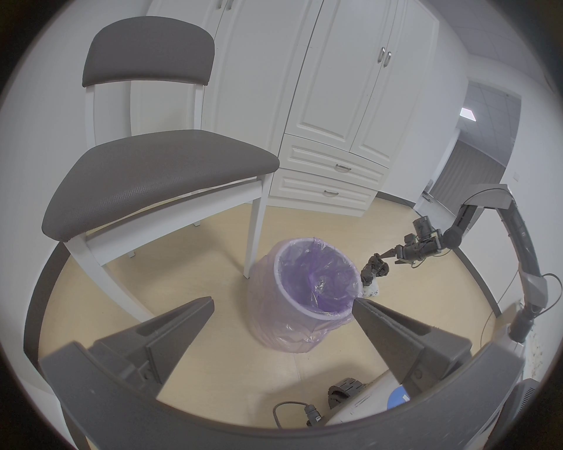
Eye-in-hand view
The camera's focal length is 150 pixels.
1. Quick one: depth of the spot at x=212, y=148?
Options: 2.7 inches | 9.8 inches | 5.2 inches | 18.6 inches
9.8 inches
2. Quick one: depth of the spot at x=393, y=200?
Options: 36.2 inches | 73.2 inches
73.2 inches
3. Quick one: depth of the spot at x=322, y=352?
Options: 23.7 inches | 15.4 inches | 36.4 inches | 10.0 inches
15.4 inches
4. Quick one: depth of the spot at x=330, y=338?
Options: 17.0 inches | 9.5 inches | 3.0 inches | 5.3 inches
17.0 inches
5. Quick one: depth of the spot at x=421, y=214?
Options: 77.3 inches | 53.4 inches
77.3 inches
6. Quick one: depth of the spot at x=168, y=238?
Options: 23.0 inches | 11.4 inches | 5.6 inches | 2.8 inches
23.0 inches
7. Measure the straight-line distance from the spot at x=393, y=200 to the spot at x=330, y=338.
Options: 344.9 inches | 85.1 inches | 171.3 inches
85.1 inches
8. Estimate the distance that separates the spot at x=212, y=148 and the spot at x=168, y=238.
Options: 21.4 inches | 34.3 inches | 88.4 inches | 55.1 inches
21.4 inches
